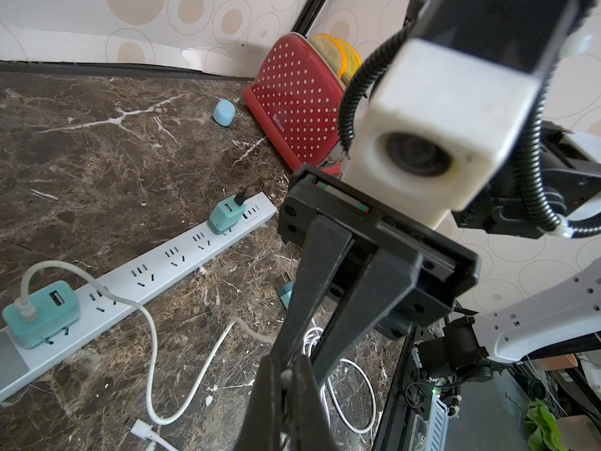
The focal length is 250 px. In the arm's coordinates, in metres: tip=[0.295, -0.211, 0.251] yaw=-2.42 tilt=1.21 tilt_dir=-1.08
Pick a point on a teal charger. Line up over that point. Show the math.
Teal charger: at (56, 302)
Spot straight below the gripper: (158, 415)
Error right in the image ≈ -0.108 m
Error up in the image ≈ 0.062 m
Image right, in the arm's axes = (cos(yaw), sin(yaw)) = (cos(-2.42), sin(-2.42)) = (-0.751, -0.661)
Image up, in the arm's axes = (-sin(yaw), cos(yaw)) = (0.661, -0.751)
Move = error right × image right + error up × image up = -0.108 × (-0.751, -0.661) + 0.062 × (0.661, -0.751) = (0.122, 0.025) m
Target = tip + move = (0.295, -0.211) + (0.122, 0.025) = (0.417, -0.186) m
Distance to move = √(0.122² + 0.025²) = 0.125 m
Lined up already (within 0.02 m)? 0.125 ≥ 0.02, so no
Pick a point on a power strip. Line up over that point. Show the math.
Power strip: at (141, 278)
Spot straight below the gripper: (158, 415)
Error right in the image ≈ -0.057 m
Error up in the image ≈ 0.114 m
Image right, in the arm's axes = (cos(yaw), sin(yaw)) = (cos(-2.42), sin(-2.42)) = (-0.751, -0.661)
Image up, in the arm's axes = (-sin(yaw), cos(yaw)) = (0.661, -0.751)
Move = error right × image right + error up × image up = -0.057 × (-0.751, -0.661) + 0.114 × (0.661, -0.751) = (0.118, -0.048) m
Target = tip + move = (0.295, -0.211) + (0.118, -0.048) = (0.413, -0.259) m
Distance to move = √(0.118² + (-0.048)²) = 0.127 m
Lined up already (within 0.02 m)? 0.127 ≥ 0.02, so no
